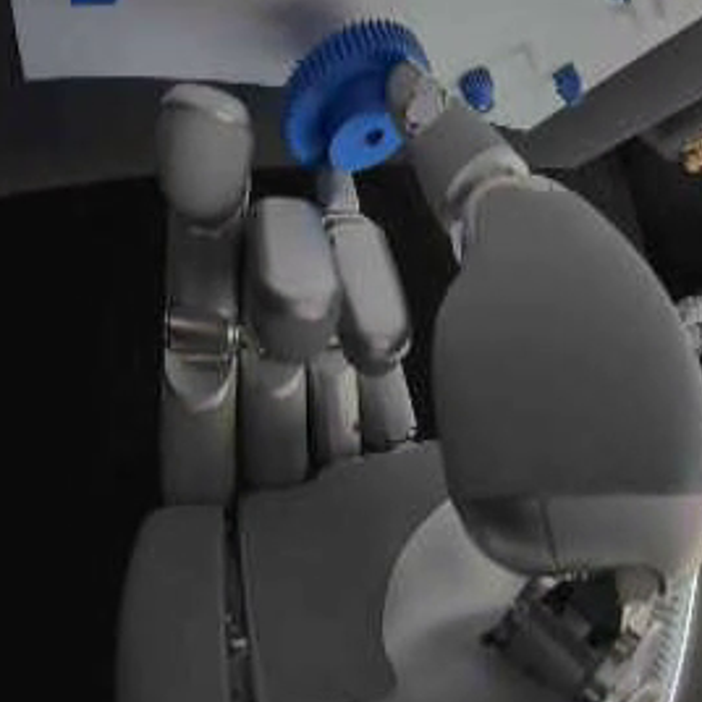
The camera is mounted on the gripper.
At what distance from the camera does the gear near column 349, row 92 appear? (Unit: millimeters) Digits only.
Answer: 108
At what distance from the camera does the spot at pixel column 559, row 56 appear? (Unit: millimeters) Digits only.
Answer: 174
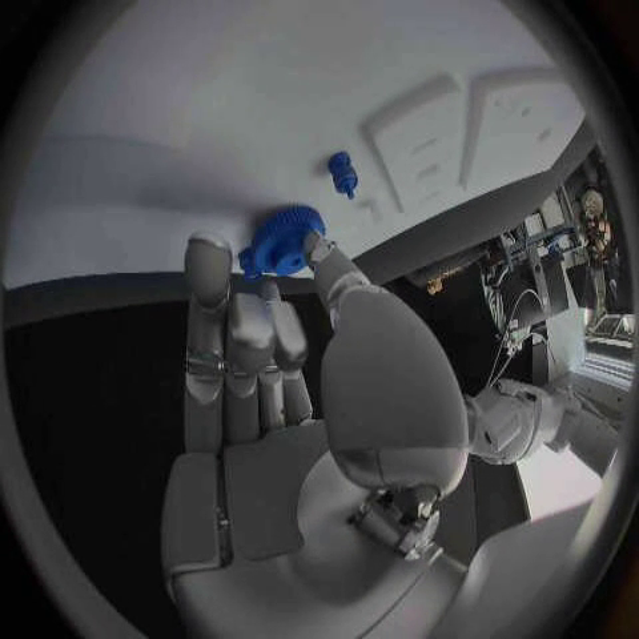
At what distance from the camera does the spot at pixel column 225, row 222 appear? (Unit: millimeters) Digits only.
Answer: 105
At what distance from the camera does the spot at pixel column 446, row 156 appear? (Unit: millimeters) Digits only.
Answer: 82
